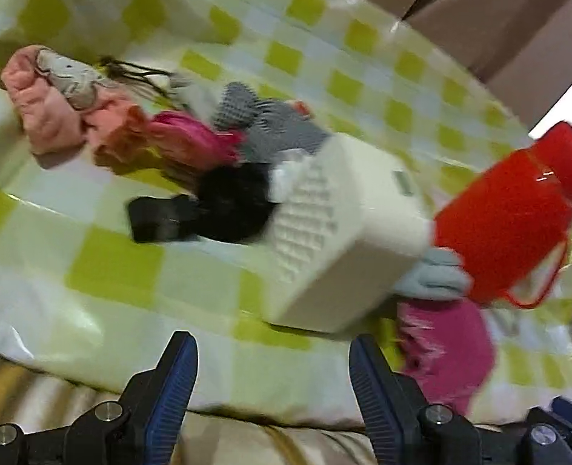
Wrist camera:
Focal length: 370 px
Need to know the nearer one: the surface at column 223, row 113 or the surface at column 168, row 399.
The surface at column 168, row 399
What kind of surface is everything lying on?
They are on a fabric with green and pale cream stripes or checks, like a bedsheet.
depth from camera for the surface at column 5, row 287
Approximately 171 mm
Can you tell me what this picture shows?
Two dark gripper fingers reach toward a white plastic basket-like container, a red object and a scattering of crumpled, sock-like cloth items.
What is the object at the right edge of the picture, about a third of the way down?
A red, rounded container-like object
Find the depth of the white box near column 339, row 236.
Approximately 193 mm
